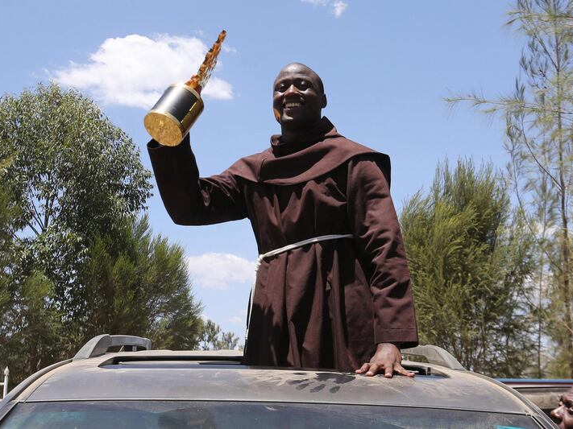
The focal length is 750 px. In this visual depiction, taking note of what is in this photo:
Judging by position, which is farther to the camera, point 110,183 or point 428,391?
point 110,183

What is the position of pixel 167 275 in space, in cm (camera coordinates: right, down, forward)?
(-411, 211, 2570)

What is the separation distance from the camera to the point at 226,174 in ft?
9.57

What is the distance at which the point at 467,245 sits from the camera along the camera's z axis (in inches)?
774

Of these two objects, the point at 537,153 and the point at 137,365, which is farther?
the point at 537,153

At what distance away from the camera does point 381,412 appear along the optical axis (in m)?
1.65

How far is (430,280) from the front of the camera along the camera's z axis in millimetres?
19171

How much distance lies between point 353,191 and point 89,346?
3.32 ft

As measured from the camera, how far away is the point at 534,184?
15503 mm

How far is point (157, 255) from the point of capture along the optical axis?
83.8 ft

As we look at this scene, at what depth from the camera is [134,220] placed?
24.2 m

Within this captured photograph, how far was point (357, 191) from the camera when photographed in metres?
2.58

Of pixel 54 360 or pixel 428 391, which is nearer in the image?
pixel 428 391

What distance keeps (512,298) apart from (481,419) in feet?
60.5

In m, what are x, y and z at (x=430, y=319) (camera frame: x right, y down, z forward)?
(3.66, 2.68, 18.98)

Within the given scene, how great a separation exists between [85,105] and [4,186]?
400 cm

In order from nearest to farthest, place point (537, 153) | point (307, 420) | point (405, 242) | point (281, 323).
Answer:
1. point (307, 420)
2. point (281, 323)
3. point (537, 153)
4. point (405, 242)

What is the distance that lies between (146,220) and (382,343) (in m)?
23.9

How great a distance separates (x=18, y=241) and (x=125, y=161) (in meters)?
3.99

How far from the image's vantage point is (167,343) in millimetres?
25515

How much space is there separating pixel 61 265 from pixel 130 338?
20726 mm

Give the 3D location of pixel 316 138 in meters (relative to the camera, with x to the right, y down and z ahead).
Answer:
(0.11, -0.29, 2.82)

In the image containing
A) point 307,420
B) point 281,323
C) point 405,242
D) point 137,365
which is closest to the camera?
point 307,420
